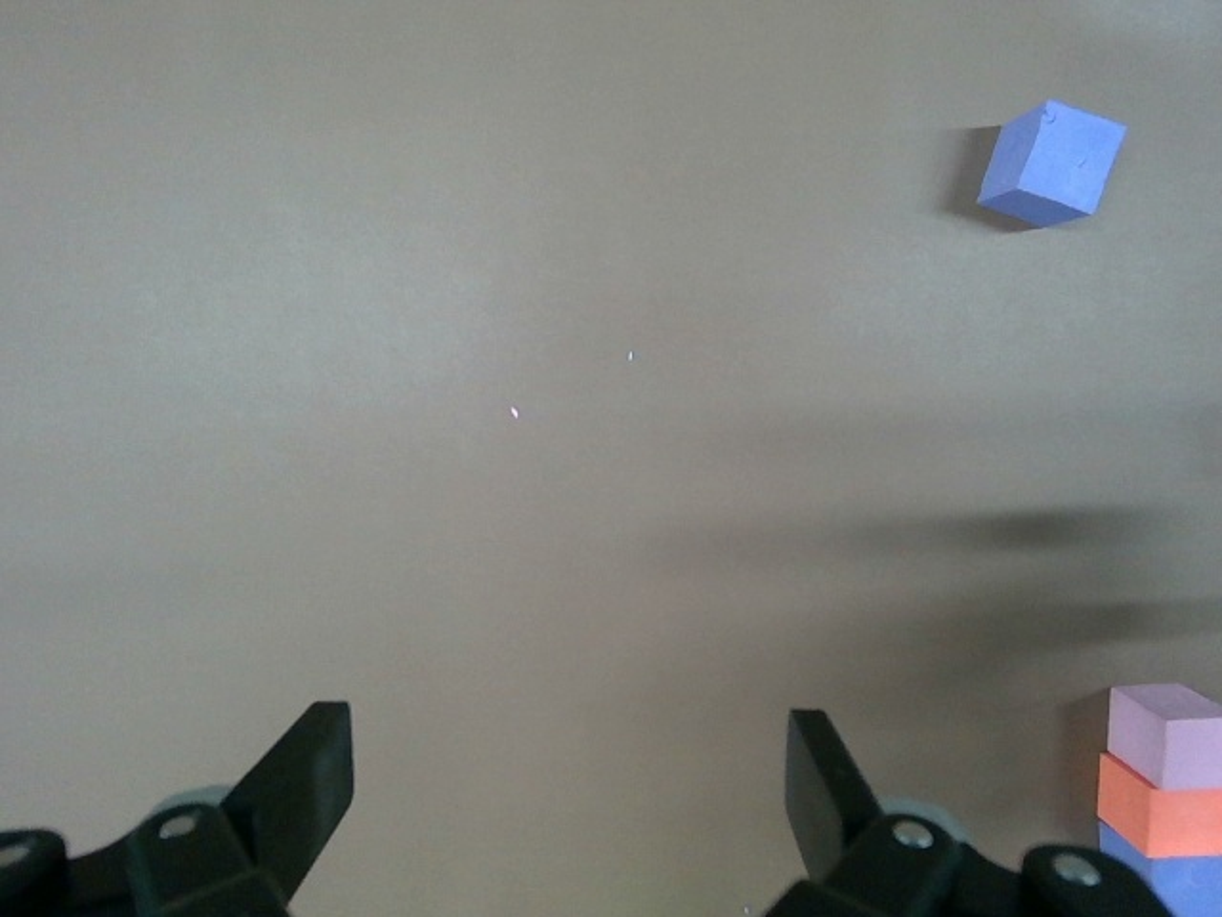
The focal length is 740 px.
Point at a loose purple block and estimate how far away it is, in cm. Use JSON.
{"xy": [1051, 161], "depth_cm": 50.9}
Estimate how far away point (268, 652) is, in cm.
60.5
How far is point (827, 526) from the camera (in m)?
0.602
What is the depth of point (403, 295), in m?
0.567
